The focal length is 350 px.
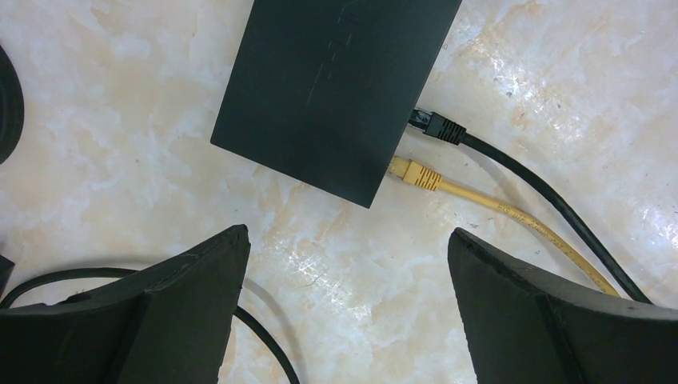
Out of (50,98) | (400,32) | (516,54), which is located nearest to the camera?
(400,32)

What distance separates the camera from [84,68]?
0.710 ft

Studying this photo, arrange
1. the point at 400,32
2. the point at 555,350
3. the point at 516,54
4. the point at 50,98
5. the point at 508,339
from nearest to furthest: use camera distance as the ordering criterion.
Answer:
1. the point at 555,350
2. the point at 508,339
3. the point at 400,32
4. the point at 516,54
5. the point at 50,98

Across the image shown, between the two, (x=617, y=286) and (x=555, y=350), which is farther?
(x=617, y=286)

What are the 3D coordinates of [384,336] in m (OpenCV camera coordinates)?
(0.029, 0.103, 0.246)

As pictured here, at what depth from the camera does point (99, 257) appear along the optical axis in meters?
0.25

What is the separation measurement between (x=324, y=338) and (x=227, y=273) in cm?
14.8

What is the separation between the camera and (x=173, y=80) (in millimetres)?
215

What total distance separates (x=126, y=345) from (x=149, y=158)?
18.7cm

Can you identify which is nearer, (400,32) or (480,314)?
(480,314)

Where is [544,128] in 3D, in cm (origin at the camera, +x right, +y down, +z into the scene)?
(12.1, -3.9, 20.8)

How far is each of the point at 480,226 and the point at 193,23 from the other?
0.717ft

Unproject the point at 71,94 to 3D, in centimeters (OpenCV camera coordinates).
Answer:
(-17.7, -6.3, 22.1)

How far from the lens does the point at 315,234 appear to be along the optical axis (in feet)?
0.76

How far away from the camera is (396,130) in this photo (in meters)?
0.19

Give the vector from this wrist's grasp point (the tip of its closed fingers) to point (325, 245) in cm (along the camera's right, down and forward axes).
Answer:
(-1.3, 1.6, 8.4)

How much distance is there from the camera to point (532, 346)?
81mm

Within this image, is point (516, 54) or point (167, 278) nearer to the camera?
point (167, 278)

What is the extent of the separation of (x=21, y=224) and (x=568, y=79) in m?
0.38

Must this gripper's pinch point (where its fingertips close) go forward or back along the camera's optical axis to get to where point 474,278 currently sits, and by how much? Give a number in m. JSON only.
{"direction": "back", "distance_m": 0.031}

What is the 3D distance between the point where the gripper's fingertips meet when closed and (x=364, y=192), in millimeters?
53

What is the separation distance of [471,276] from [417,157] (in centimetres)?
10.9

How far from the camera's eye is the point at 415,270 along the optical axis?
0.23 m

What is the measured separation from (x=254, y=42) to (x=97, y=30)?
11.1 cm

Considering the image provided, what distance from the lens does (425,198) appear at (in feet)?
0.73

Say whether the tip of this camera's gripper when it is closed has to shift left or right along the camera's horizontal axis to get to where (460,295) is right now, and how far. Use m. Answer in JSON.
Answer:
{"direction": "right", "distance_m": 0.045}

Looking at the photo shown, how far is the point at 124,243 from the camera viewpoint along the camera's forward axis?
0.795 feet
